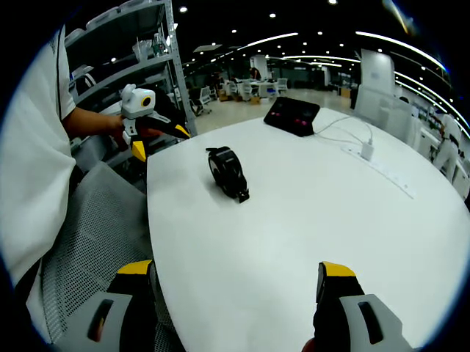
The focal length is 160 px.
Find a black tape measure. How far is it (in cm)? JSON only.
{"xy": [224, 163], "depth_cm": 28.0}
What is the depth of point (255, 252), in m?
0.207
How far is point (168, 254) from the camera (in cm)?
21.9
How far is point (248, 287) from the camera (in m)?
0.170
